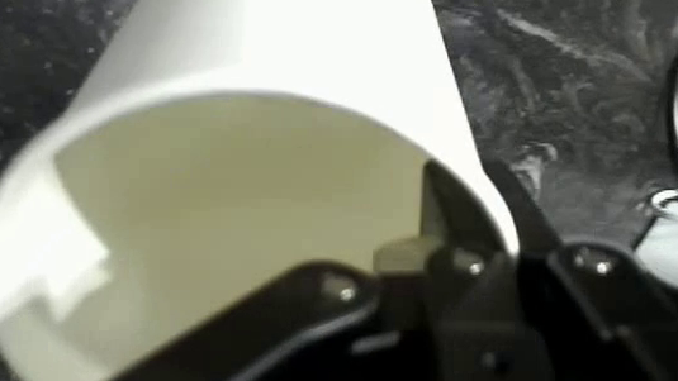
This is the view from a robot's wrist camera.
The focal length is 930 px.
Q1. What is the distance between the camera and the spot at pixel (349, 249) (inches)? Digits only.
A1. 8.0

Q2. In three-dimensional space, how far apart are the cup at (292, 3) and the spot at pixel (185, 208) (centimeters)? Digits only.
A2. 6.5

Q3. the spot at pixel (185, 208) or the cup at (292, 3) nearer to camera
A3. cup at (292, 3)

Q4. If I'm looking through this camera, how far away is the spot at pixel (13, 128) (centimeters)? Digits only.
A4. 29.8

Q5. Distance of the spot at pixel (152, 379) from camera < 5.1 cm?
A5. No

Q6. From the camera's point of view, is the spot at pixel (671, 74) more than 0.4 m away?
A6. Yes

